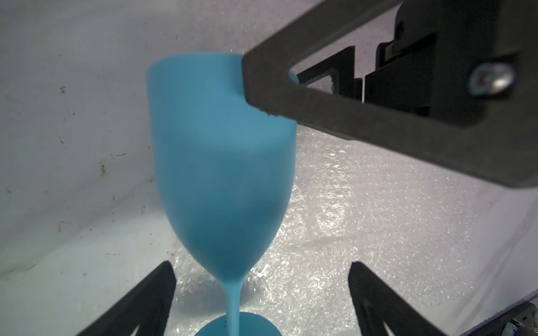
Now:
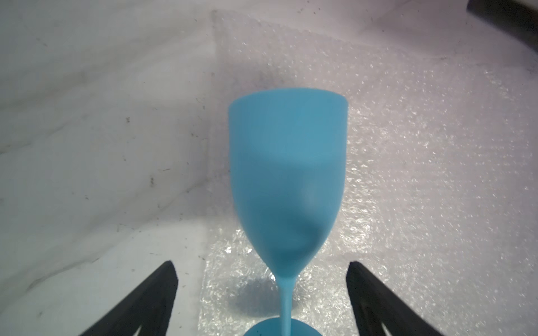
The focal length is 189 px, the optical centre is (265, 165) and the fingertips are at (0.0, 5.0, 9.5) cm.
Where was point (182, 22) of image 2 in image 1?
out of view
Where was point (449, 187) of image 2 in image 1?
[414, 171]
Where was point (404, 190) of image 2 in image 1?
[376, 175]
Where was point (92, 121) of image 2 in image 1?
[19, 89]
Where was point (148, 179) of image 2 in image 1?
[98, 166]
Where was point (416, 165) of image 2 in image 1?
[388, 150]
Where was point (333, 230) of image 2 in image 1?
[309, 216]
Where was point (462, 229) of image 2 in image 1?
[421, 209]
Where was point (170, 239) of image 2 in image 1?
[131, 236]
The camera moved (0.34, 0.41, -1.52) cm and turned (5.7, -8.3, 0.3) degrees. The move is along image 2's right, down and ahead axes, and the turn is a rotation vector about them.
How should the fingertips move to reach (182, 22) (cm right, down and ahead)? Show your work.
In image 1: out of view, so can't triangulate
Depth by eye ≈ 17.0 cm
Right of the camera ≈ -7.5 cm
Down from the camera ≈ -12.1 cm
From the fingertips = (right, down, depth) - fingertips = (-7.5, -12.1, 17.0) - (0.0, 5.0, 9.5) = (-7.5, -17.1, 7.5) cm
Between the fingers? no
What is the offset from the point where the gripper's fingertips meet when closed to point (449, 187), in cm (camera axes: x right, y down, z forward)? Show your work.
In image 1: (414, 171)
Lens distortion: small
Corrected for the turn = (414, 171) rotated by (-5.7, 8.3, -0.3) degrees = (466, 191)
Shift in x = 466 - 449 = 17 px
Pixels from centre = 466 - 265 = 201 px
Depth = (focal length × move right - pixels from centre × move ahead) / shift = (189 × 0.34 - 201 × (-1.52)) / 17 = (64.26 - (-305.52)) / 17 = 369.78 / 17 = 21.8 cm
Right of the camera ≈ 21.3 cm
Down from the camera ≈ 2.4 cm
From the fingertips = (right, down, depth) - fingertips = (21.3, 2.4, 21.8) - (0.0, 5.0, 9.5) = (21.3, -2.6, 12.3) cm
Between the fingers? no
